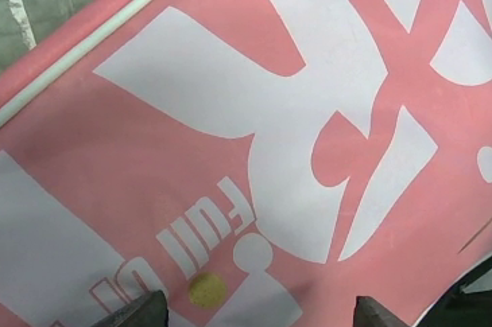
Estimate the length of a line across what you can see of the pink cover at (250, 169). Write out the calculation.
True size ≈ 14.0 cm
Opposite edges: (90, 6), (373, 295)
Apparent size = sqrt((373 - 90)^2 + (295 - 6)^2) = 404 px
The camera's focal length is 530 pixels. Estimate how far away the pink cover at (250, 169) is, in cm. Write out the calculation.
Distance = focal length * true size / apparent size = 530 * 14.0 / 404 = 18.4 cm
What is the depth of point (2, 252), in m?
0.13
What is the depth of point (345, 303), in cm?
20.0
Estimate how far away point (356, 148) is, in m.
0.20
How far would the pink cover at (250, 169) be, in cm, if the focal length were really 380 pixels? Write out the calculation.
Distance = focal length * true size / apparent size = 380 * 14.0 / 404 = 13.2 cm
